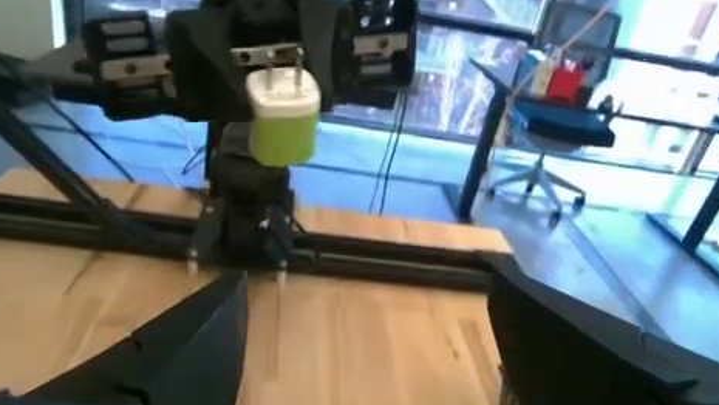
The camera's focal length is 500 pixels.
For this image, determine the depth of the spot at (626, 28).
Options: 2.1 m | 1.2 m | 6.0 m | 3.6 m

3.6 m

What's the distance between the spot at (656, 212) and the spot at (634, 291)?
Options: 1.2 m | 2.0 m

1.2 m

Between the spot at (288, 206) and the spot at (626, 28), what's the distance?
Options: 1.2 m | 3.7 m | 2.1 m

3.7 m

How far is the spot at (531, 266) located from the spot at (395, 221)?
Options: 1.9 m | 5.2 m | 3.2 m

1.9 m

Could you estimate how far the spot at (656, 212) is from the camera?
Options: 2.1 m | 3.4 m

3.4 m

Which sits closer to the camera, the spot at (288, 206) or the spot at (395, 221), in this frame?
Options: the spot at (288, 206) | the spot at (395, 221)

the spot at (288, 206)

How far away from the viewer does the spot at (634, 291) sit?
Options: 5.4 m | 2.5 m | 1.2 m

2.5 m

